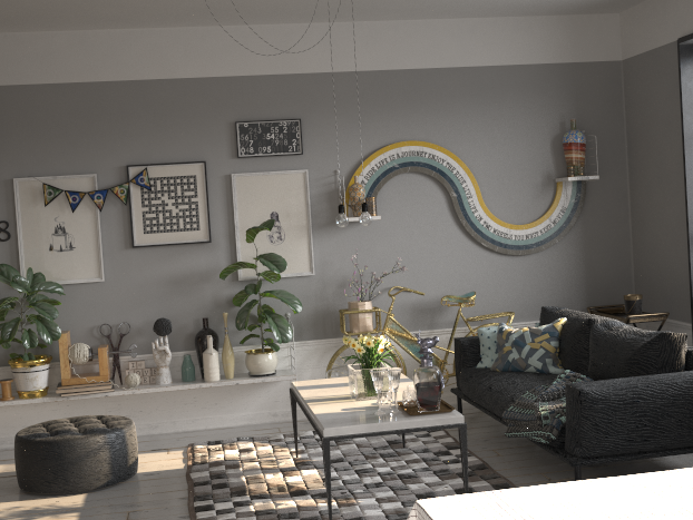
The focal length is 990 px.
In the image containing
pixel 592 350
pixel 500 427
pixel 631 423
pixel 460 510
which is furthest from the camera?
pixel 500 427

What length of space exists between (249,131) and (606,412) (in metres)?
3.57

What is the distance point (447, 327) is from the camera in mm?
7708

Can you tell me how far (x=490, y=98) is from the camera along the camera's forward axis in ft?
25.3

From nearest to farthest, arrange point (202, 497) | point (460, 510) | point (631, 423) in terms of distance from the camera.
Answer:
point (460, 510)
point (631, 423)
point (202, 497)

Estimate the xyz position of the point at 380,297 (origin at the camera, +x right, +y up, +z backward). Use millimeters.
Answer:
(262, -292, -7611)

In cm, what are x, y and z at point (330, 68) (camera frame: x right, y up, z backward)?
(-12, 146, -748)

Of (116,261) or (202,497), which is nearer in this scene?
(202,497)

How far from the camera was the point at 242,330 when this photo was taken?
7.44 m

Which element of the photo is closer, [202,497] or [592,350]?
[202,497]

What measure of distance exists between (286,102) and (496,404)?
9.25 feet

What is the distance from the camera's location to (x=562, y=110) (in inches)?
307

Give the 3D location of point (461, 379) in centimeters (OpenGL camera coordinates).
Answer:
(81, -83, -690)

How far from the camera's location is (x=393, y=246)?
7612 millimetres

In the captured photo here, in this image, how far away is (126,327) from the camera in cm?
730

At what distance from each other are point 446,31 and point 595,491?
556 cm

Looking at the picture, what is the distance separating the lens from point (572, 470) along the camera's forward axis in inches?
222

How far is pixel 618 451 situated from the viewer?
5072 millimetres

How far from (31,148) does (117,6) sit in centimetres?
135

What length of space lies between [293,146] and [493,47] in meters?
1.76

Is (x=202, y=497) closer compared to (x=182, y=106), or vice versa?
(x=202, y=497)

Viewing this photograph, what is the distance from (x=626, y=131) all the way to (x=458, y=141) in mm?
1390

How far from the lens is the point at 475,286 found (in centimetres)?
773
